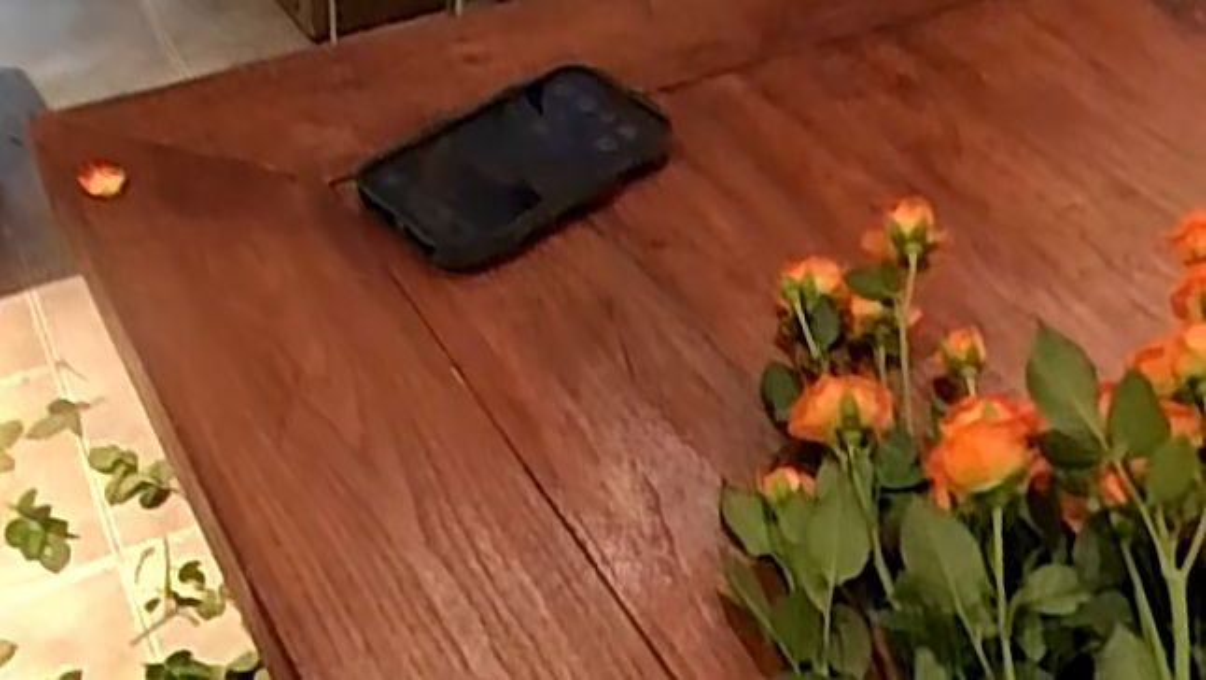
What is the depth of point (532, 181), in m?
0.581
